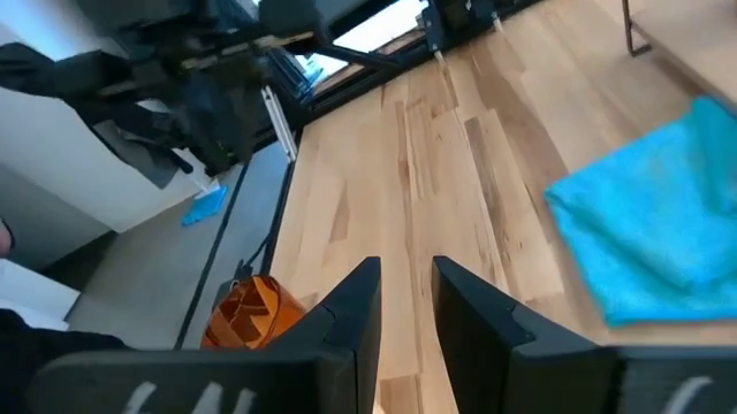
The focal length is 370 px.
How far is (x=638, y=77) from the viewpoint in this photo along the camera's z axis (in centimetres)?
41.2

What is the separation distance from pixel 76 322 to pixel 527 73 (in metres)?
3.73

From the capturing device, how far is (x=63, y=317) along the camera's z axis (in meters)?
3.04

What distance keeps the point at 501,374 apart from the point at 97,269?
4229mm

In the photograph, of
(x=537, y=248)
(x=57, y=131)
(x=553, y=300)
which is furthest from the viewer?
(x=57, y=131)

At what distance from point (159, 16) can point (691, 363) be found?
0.28 metres

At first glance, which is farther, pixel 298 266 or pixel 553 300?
pixel 298 266

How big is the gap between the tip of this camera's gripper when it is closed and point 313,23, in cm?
19.3

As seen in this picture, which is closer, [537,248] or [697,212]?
[697,212]

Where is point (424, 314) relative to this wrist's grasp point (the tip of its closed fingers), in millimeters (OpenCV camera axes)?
(35, 84, 254)

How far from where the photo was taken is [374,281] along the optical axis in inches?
3.41

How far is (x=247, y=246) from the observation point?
2.29 metres

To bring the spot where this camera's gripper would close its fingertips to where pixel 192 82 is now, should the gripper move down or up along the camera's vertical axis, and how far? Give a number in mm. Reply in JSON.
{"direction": "up", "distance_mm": 105}

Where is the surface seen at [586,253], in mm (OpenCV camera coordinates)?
(176, 38, 312)

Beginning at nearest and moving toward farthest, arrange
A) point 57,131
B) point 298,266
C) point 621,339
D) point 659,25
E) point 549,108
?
point 621,339 < point 659,25 < point 549,108 < point 298,266 < point 57,131

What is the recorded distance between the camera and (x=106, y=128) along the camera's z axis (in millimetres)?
2616

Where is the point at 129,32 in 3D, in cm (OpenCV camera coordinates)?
(-15.0, -10.6, 22.2)

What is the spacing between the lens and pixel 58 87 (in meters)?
0.23

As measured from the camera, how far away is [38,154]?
2.88 metres

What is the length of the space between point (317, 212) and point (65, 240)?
4.23m

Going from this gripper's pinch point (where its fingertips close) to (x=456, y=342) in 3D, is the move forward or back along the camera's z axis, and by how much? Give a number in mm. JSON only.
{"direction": "back", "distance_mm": 25}

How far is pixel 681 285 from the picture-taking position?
25.9 centimetres

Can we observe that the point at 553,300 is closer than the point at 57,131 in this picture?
Yes

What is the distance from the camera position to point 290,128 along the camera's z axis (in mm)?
785

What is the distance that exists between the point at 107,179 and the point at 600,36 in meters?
3.68

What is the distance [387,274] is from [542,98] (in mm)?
296

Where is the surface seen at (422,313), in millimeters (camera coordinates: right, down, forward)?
(44, 102, 365)
